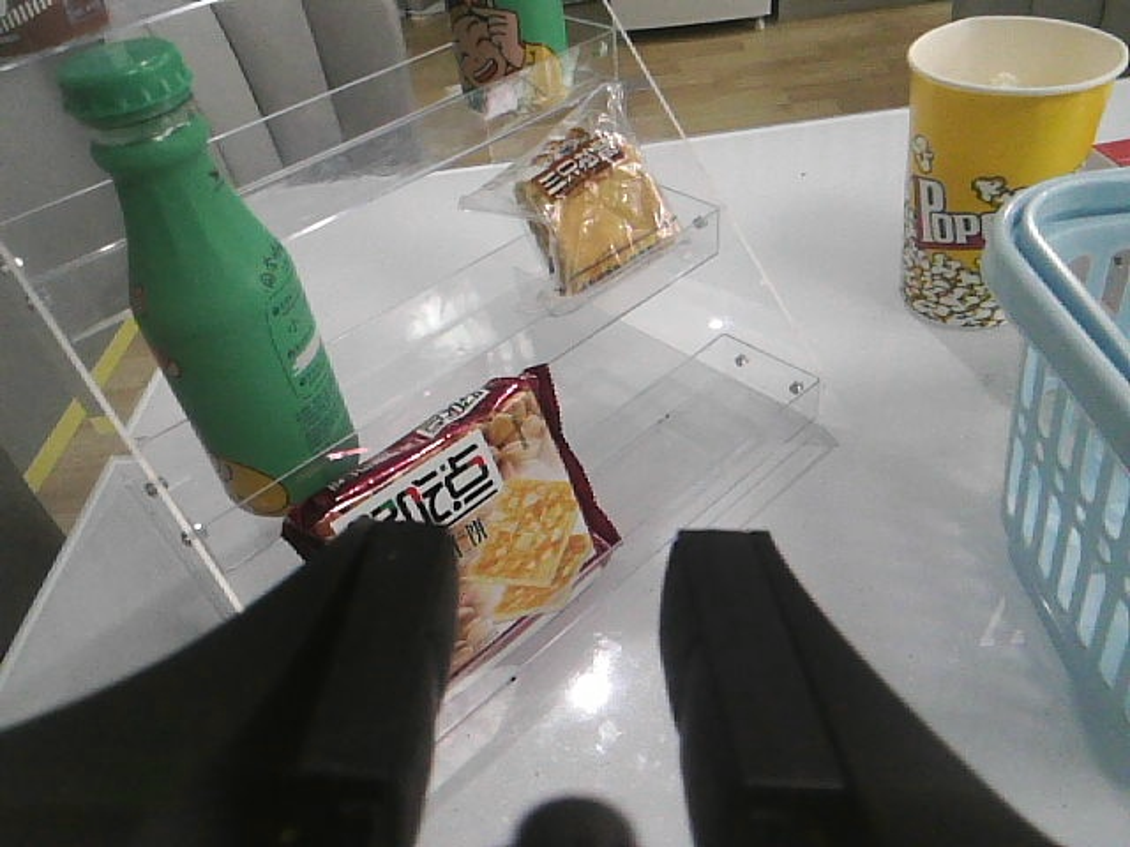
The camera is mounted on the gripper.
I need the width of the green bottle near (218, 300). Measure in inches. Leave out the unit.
2.4
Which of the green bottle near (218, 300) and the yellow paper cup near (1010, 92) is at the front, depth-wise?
green bottle
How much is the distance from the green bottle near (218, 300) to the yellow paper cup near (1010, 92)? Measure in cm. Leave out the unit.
42.6
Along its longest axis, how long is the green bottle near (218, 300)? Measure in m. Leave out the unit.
0.197
